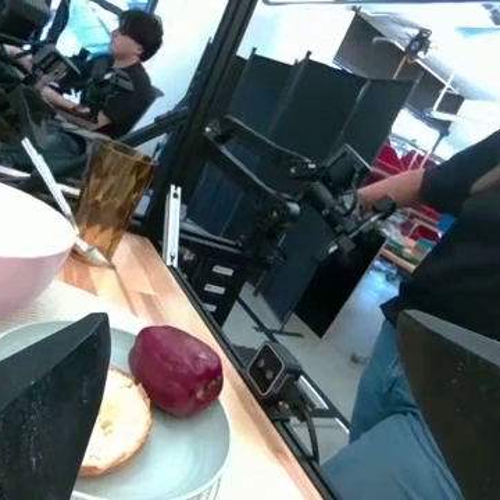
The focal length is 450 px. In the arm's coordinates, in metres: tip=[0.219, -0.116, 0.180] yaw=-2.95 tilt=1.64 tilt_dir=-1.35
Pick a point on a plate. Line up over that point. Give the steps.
Plate: pixel (174, 472)
Going straight down, the gripper lands: below the image
Gap right in the image ≈ 0.042 m
Gap up in the image ≈ 0.163 m
Image right, in the arm's axes = (cos(yaw), sin(yaw)) = (cos(-2.95), sin(-2.95)) = (-0.982, -0.190)
Image up, in the arm's axes = (-sin(yaw), cos(yaw)) = (0.190, -0.982)
Move = gap right · image right + gap up · image up = 0.042 · (-0.982, -0.190) + 0.163 · (0.190, -0.982) = (-0.010, -0.168) m
New position = tip + move = (0.219, -0.116) + (-0.010, -0.168) = (0.209, -0.284) m
Length of the move = √((-0.010)² + (-0.168)²) = 0.168 m
Lined up before moving (within 0.02 m)? 0.168 ≥ 0.02, so no
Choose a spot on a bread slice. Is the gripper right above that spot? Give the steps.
Bread slice: pixel (121, 429)
Going straight down, the gripper lands: below the image
Gap right in the image ≈ -0.006 m
Gap up in the image ≈ 0.159 m
Image right, in the arm's axes = (cos(yaw), sin(yaw)) = (cos(-2.95), sin(-2.95)) = (-0.982, -0.190)
Image up, in the arm's axes = (-sin(yaw), cos(yaw)) = (0.190, -0.982)
Move = gap right · image right + gap up · image up = -0.006 · (-0.982, -0.190) + 0.159 · (0.190, -0.982) = (0.036, -0.155) m
New position = tip + move = (0.219, -0.116) + (0.036, -0.155) = (0.255, -0.271) m
Length of the move = √(0.036² + (-0.155)²) = 0.159 m
Lined up (within 0.02 m)? 0.159 ≥ 0.02, so no
